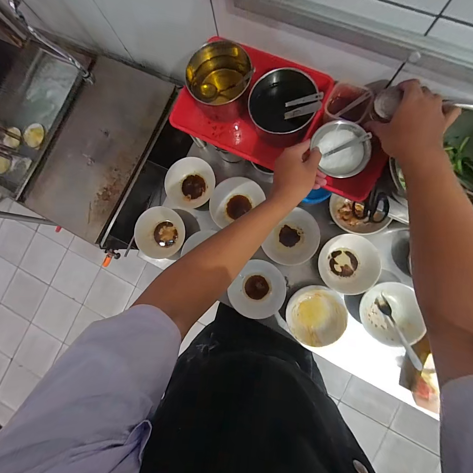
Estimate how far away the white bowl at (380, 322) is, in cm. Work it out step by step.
Opposite edges: (359, 314), (421, 314)
Actual span across the view ≈ 16.3 cm
Span in the image = 421 - 359 = 62 px
Focal length ≈ 230 px
Distance = focal length · actual span / span in the image = 230 · 16.3 / 62 = 60.5 cm
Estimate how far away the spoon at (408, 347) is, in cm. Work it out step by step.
Opposite edges: (378, 297), (422, 369)
Actual span across the view ≈ 21.6 cm
Span in the image = √((422 - 378)² + (369 - 297)²) = 84 px
Distance = focal length · actual span / span in the image = 230 · 21.6 / 84 = 59.1 cm
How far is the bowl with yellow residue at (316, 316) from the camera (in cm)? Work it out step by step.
Opposite edges: (285, 316), (348, 316)
Actual span across the view ≈ 17.0 cm
Span in the image = 348 - 285 = 63 px
Distance = focal length · actual span / span in the image = 230 · 17.0 / 63 = 62.1 cm
